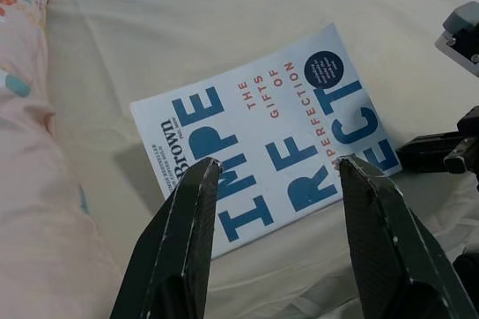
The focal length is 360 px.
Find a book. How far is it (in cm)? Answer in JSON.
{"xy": [277, 118], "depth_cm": 32.6}
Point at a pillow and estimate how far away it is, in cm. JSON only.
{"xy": [44, 277], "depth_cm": 22.2}
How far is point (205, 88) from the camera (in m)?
0.325
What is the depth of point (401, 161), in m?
0.329
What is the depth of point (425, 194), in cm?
33.5
